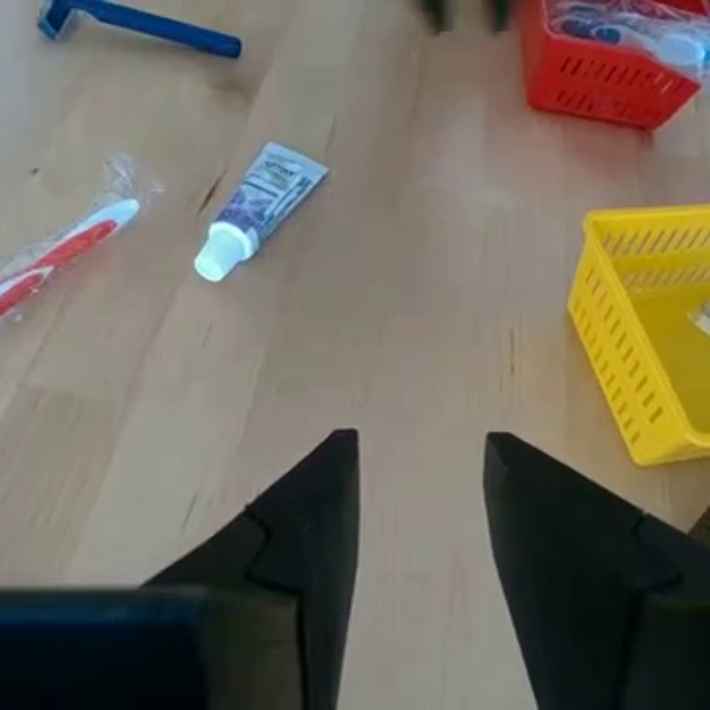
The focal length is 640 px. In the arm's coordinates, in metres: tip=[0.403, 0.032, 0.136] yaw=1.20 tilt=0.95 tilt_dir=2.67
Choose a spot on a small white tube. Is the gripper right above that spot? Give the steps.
Small white tube: at (284, 176)
Spot straight below the gripper: (344, 626)
Error right in the image ~ -0.037 m
Error up in the image ~ 0.215 m
Image right, in the arm's axes = (cos(yaw), sin(yaw)) = (cos(1.20), sin(1.20)) = (0.362, 0.932)
Image up, in the arm's axes = (-sin(yaw), cos(yaw)) = (-0.932, 0.362)
Move = error right * image right + error up * image up = -0.037 * (0.362, 0.932) + 0.215 * (-0.932, 0.362) = (-0.214, 0.043) m
New position = tip + move = (0.403, 0.032) + (-0.214, 0.043) = (0.189, 0.075) m
Distance to move = sqrt((-0.214)**2 + 0.043**2) = 0.218 m
Lined up (within 0.02 m)? 0.218 >= 0.02, so no
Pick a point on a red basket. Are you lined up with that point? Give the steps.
Red basket: at (592, 79)
Spot straight below the gripper: (344, 626)
Error right in the image ~ 0.139 m
Error up in the image ~ 0.299 m
Image right, in the arm's axes = (cos(yaw), sin(yaw)) = (cos(1.20), sin(1.20)) = (0.362, 0.932)
Image up, in the arm's axes = (-sin(yaw), cos(yaw)) = (-0.932, 0.362)
Move = error right * image right + error up * image up = 0.139 * (0.362, 0.932) + 0.299 * (-0.932, 0.362) = (-0.228, 0.238) m
New position = tip + move = (0.403, 0.032) + (-0.228, 0.238) = (0.175, 0.270) m
Distance to move = sqrt((-0.228)**2 + 0.238**2) = 0.330 m
Lined up (within 0.02 m)? 0.330 >= 0.02, so no
